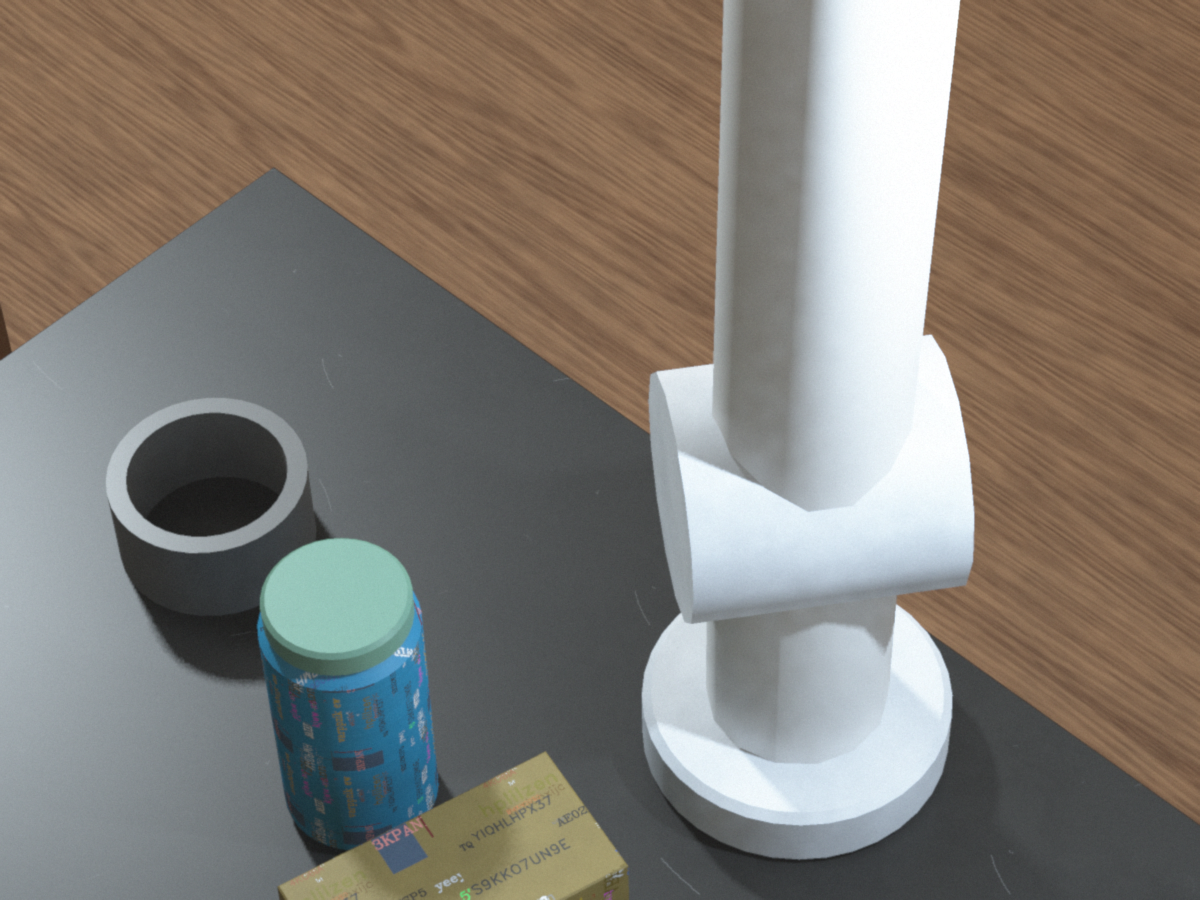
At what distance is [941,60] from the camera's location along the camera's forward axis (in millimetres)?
1101

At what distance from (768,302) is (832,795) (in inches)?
11.96

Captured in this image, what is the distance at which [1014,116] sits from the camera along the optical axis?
10.067ft

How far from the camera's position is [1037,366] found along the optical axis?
2.86 m

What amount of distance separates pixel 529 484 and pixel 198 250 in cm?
23.7

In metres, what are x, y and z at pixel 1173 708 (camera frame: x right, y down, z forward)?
(0.467, 0.211, 2.622)

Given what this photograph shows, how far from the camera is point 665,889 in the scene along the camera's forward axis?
4.644 ft

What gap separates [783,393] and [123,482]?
1.352 ft

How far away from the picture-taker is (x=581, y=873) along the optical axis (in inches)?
52.67

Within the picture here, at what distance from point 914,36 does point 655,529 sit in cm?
51.0

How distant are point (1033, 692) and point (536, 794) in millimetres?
1328

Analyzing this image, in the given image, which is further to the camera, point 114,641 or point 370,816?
point 114,641

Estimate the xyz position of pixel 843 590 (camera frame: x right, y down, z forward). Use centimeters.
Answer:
(9.9, 5.7, 130.4)

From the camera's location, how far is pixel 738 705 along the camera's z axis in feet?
4.59

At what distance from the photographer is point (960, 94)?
3089mm

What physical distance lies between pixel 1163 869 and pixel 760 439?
1.028 ft

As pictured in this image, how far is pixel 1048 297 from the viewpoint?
291.7cm

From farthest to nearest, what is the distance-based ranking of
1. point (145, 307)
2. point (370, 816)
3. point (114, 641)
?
point (145, 307), point (114, 641), point (370, 816)

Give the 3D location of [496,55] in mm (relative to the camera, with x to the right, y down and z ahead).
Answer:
(-101, -385, 3136)

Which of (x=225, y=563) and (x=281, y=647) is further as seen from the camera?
(x=225, y=563)

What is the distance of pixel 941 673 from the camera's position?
1.45 m

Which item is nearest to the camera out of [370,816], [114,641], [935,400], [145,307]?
[935,400]

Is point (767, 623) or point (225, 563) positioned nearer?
point (767, 623)
